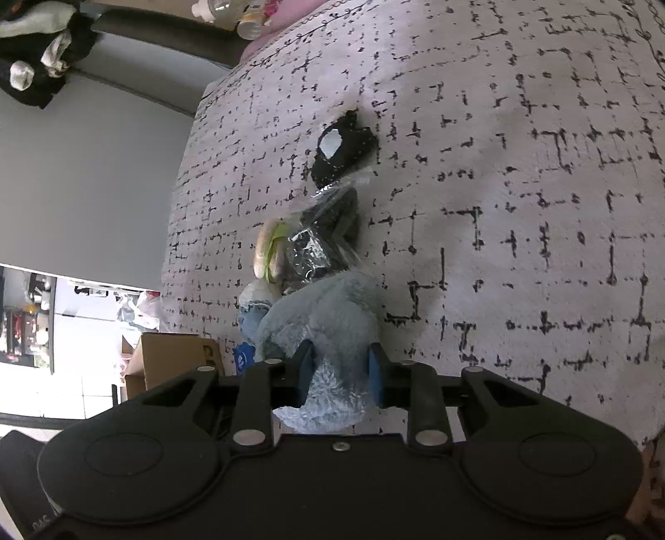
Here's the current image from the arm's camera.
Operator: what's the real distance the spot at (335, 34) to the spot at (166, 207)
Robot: Roughly 1.30 m.
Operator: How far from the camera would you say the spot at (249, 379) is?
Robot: Around 0.08 m.
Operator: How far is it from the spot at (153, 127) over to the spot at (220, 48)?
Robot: Roughly 0.97 m.
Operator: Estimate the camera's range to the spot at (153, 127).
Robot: Its depth is about 1.18 m.
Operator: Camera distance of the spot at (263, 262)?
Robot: Close to 0.23 m.
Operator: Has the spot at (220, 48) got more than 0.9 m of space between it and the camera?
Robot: No
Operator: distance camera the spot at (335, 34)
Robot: Looks like 0.28 m.
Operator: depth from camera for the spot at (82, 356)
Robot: It's about 1.75 m away.
